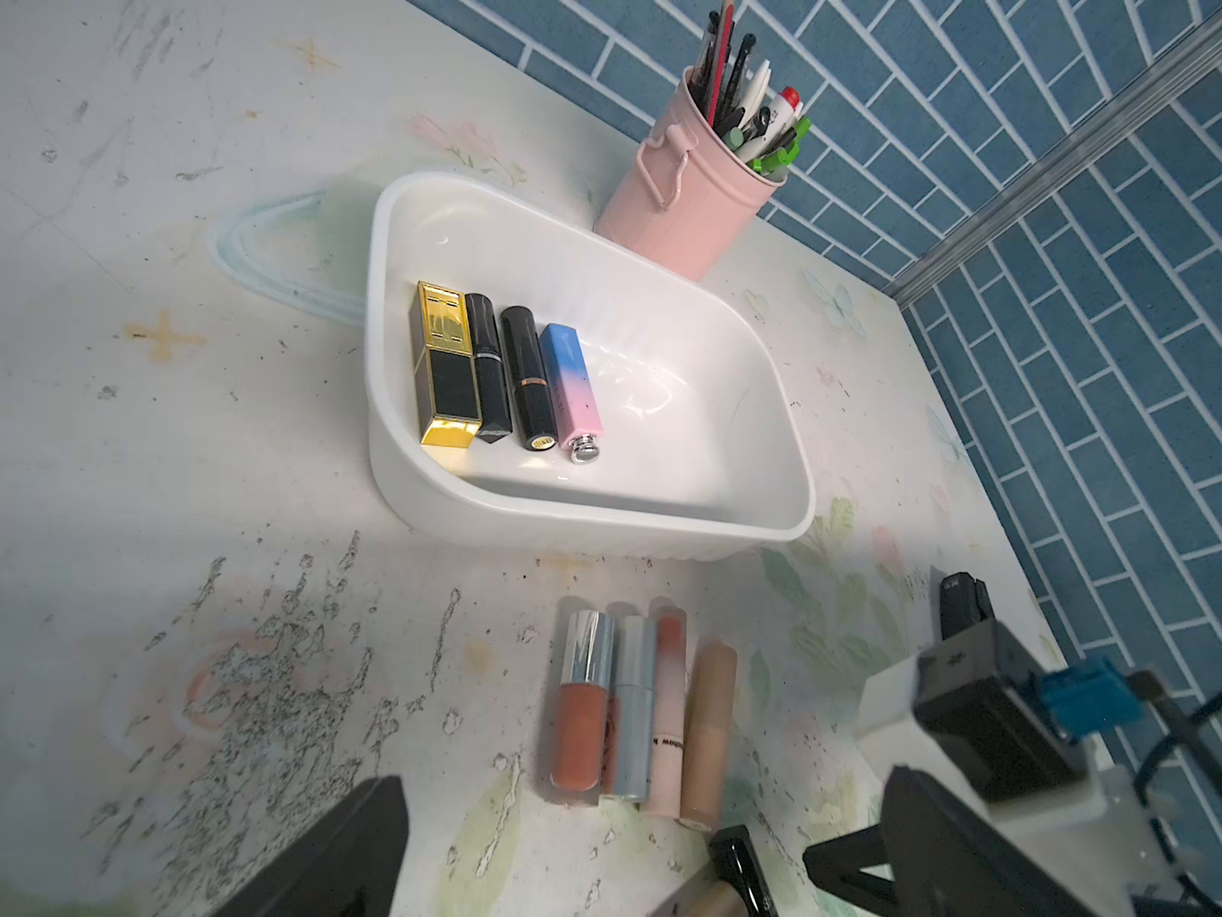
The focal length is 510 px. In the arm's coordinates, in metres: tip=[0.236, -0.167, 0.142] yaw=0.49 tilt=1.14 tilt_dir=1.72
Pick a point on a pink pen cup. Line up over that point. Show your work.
Pink pen cup: at (686, 199)
Going straight down, the gripper lands at: (427, 810)
Error right in the picture ~ 0.075 m
Error up in the picture ~ 0.330 m
Picture right, in the arm's axes = (cos(yaw), sin(yaw)) = (cos(0.49), sin(0.49)) = (0.882, 0.471)
Picture up, in the arm's axes = (-sin(yaw), cos(yaw)) = (-0.471, 0.882)
Move = error right * picture right + error up * picture up = 0.075 * (0.882, 0.471) + 0.330 * (-0.471, 0.882) = (-0.089, 0.326) m
Goal = tip + move = (0.236, -0.167) + (-0.089, 0.326) = (0.147, 0.159) m
Length of the move = sqrt((-0.089)**2 + 0.326**2) = 0.338 m
Lined up before the move (within 0.02 m)? 0.338 >= 0.02, so no
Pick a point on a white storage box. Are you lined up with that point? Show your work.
White storage box: at (696, 485)
Going straight down, the gripper lands at: (427, 810)
Error right in the picture ~ 0.138 m
Error up in the picture ~ 0.180 m
Picture right, in the arm's axes = (cos(yaw), sin(yaw)) = (cos(0.49), sin(0.49)) = (0.882, 0.471)
Picture up, in the arm's axes = (-sin(yaw), cos(yaw)) = (-0.471, 0.882)
Move = error right * picture right + error up * picture up = 0.138 * (0.882, 0.471) + 0.180 * (-0.471, 0.882) = (0.037, 0.224) m
Goal = tip + move = (0.236, -0.167) + (0.037, 0.224) = (0.273, 0.057) m
Length of the move = sqrt(0.037**2 + 0.224**2) = 0.227 m
Lined up (within 0.02 m)? 0.227 >= 0.02, so no
